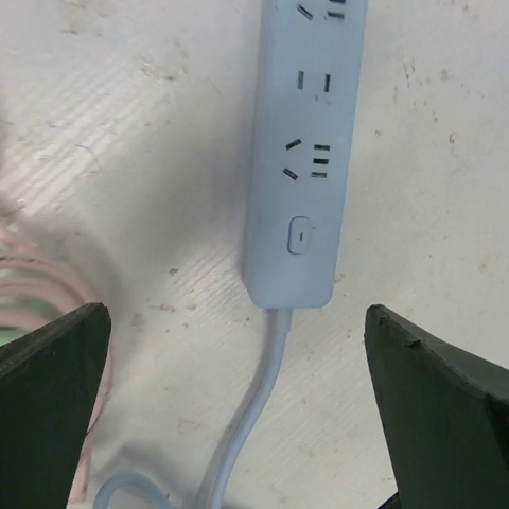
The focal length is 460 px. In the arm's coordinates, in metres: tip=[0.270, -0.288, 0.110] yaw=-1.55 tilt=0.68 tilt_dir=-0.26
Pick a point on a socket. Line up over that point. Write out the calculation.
Socket: pixel (314, 29)
Spot straight below the gripper: (203, 249)
Error right in the image ≈ 0.048 m
Error up in the image ≈ 0.103 m
Image right, in the arm's axes = (cos(yaw), sin(yaw)) = (cos(-1.55), sin(-1.55)) = (0.021, -1.000)
Image up, in the arm's axes = (-sin(yaw), cos(yaw)) = (1.000, 0.021)
Move = error right × image right + error up × image up = 0.048 × (0.021, -1.000) + 0.103 × (1.000, 0.021) = (0.104, -0.046) m
Target = tip + move = (0.270, -0.288) + (0.104, -0.046) = (0.374, -0.334) m
Length of the move = √(0.104² + (-0.046)²) = 0.114 m
Lined up before the move (within 0.02 m)? 0.114 ≥ 0.02, so no
